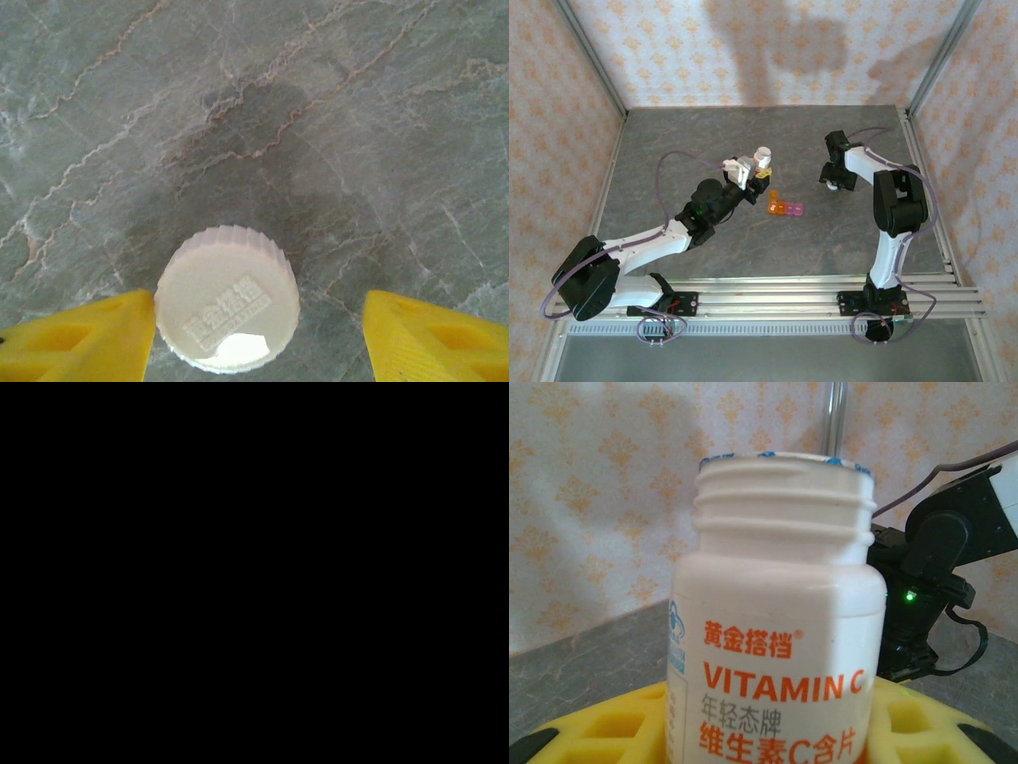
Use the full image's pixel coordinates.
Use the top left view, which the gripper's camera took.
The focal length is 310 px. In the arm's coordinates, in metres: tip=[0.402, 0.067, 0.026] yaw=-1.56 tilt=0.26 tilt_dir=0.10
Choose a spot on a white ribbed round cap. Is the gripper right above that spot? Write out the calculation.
White ribbed round cap: pixel (228, 309)
Going straight down, the gripper lands at: (259, 305)
Offset right in the image ≈ -0.008 m
Offset up in the image ≈ 0.003 m
Image right, in the arm's axes = (cos(yaw), sin(yaw)) = (cos(-1.56), sin(-1.56)) = (0.011, -1.000)
Image up, in the arm's axes = (-sin(yaw), cos(yaw)) = (1.000, 0.011)
Move = offset right × image right + offset up × image up = -0.008 × (0.011, -1.000) + 0.003 × (1.000, 0.011) = (0.003, 0.008) m
New position = tip + move = (0.402, 0.067) + (0.003, 0.008) = (0.405, 0.075) m
Distance to move = √(0.003² + 0.008²) = 0.009 m
Lined up (within 0.02 m)? 0.009 < 0.02, so yes
